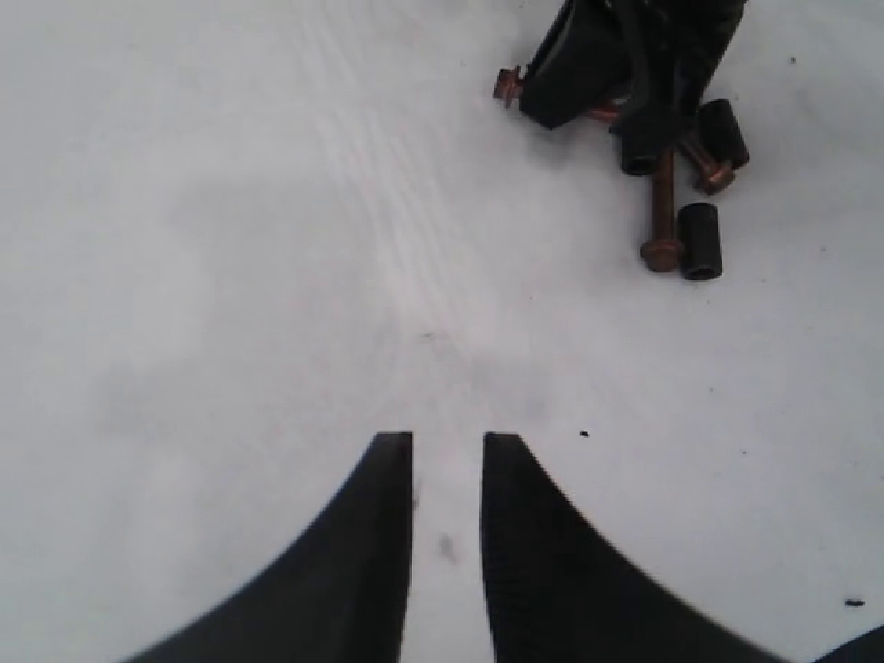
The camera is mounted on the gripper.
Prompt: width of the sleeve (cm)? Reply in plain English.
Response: Something like 1.9 centimetres.

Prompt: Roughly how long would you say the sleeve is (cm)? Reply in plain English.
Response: It measures roughly 3.8 centimetres.

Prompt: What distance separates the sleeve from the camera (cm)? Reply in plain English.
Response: Approximately 32.9 centimetres.

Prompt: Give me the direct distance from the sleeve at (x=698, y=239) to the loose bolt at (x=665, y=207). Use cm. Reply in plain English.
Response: Around 2.3 centimetres, point to point.

